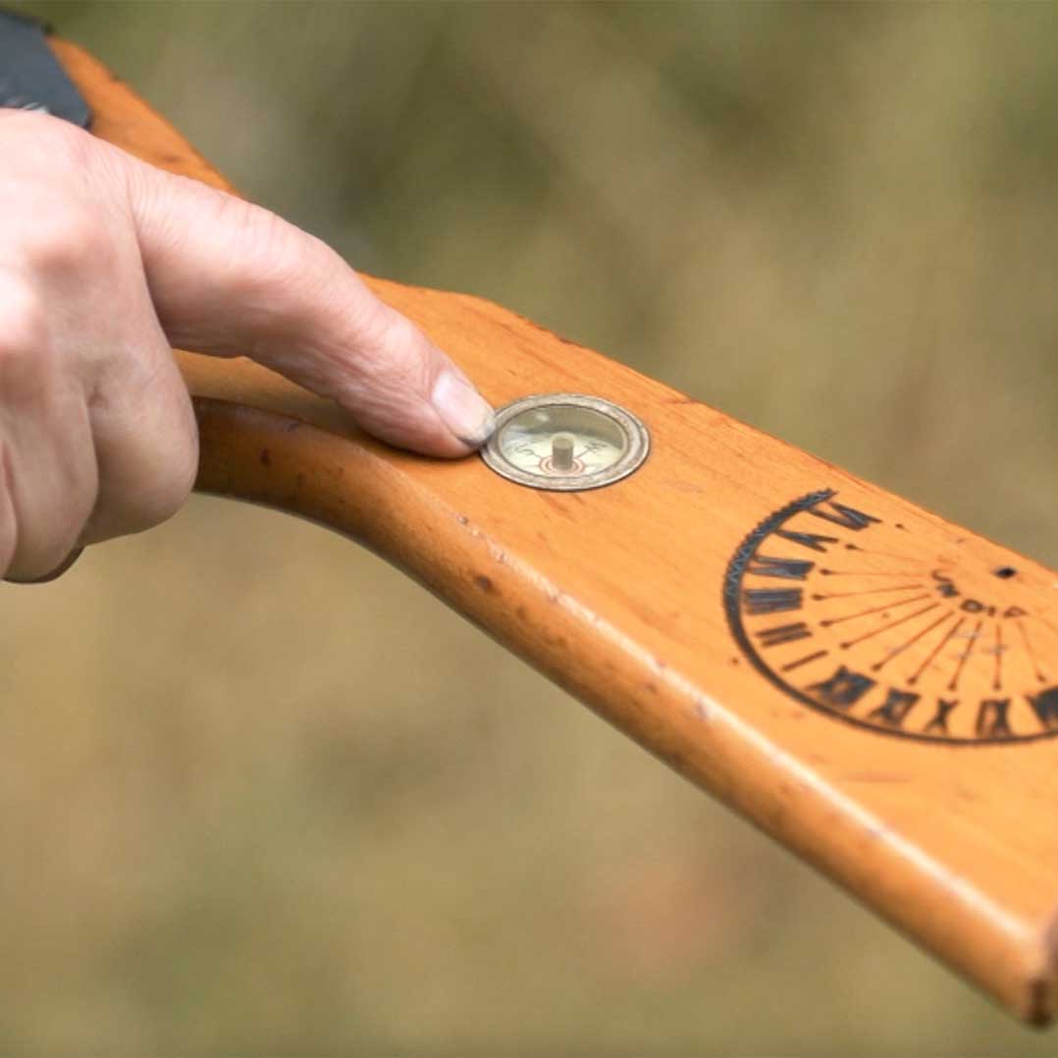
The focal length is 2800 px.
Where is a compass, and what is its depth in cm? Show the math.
Location: (565, 442)
Edge pixels: (484, 444), (646, 442)
Apparent size = √((646 - 484)² + (444 - 442)²) = 162 px
True size ≈ 3.2 cm
Depth = focal length · true size / apparent size = 2800 · 3.2 / 162 = 55.3 cm
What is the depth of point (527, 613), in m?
0.51
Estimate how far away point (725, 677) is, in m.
0.49
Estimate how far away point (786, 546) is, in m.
0.52
